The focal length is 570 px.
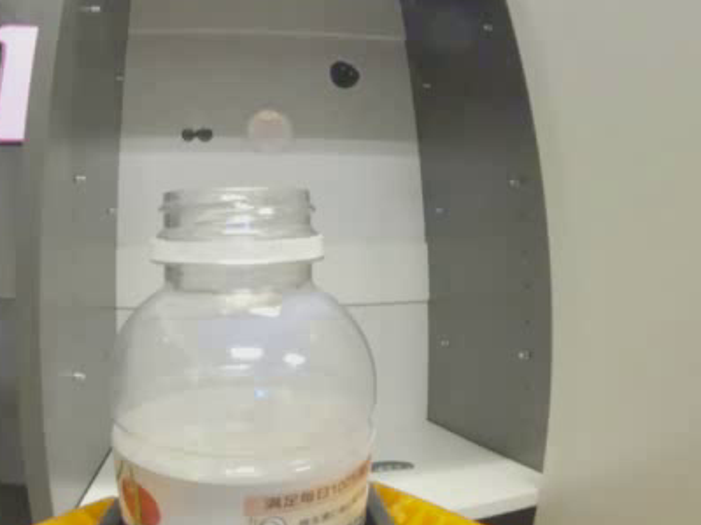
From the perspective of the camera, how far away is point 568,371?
37.3 centimetres

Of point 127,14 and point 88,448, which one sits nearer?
point 88,448

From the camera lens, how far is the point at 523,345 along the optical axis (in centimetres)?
44.4

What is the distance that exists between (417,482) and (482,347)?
15.4 centimetres

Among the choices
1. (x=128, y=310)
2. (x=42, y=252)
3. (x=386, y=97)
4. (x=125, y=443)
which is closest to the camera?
(x=125, y=443)

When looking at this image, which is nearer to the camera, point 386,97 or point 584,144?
point 584,144

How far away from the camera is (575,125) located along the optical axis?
0.357 metres

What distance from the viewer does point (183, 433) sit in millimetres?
102

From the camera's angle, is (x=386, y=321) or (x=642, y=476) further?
(x=386, y=321)

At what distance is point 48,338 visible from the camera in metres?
0.293

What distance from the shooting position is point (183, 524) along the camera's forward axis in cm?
10.0

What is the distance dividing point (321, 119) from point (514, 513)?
0.504m

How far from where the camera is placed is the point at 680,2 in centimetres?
24.3

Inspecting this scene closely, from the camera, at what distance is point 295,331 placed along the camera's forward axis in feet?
0.366

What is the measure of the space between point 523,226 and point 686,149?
0.187 meters

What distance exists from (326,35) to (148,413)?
648mm

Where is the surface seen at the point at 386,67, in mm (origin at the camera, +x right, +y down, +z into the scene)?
(53, -272, 661)

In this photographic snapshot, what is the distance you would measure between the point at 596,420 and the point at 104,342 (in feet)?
1.355

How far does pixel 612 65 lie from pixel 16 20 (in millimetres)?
1258

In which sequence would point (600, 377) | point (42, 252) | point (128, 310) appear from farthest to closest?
point (128, 310) > point (600, 377) > point (42, 252)

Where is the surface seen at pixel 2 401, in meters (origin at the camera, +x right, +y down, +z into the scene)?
(-0.587, 0.299, 0.819)

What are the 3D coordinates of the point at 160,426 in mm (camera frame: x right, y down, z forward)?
(-36, 38, 103)

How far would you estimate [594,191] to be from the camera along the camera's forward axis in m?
0.345
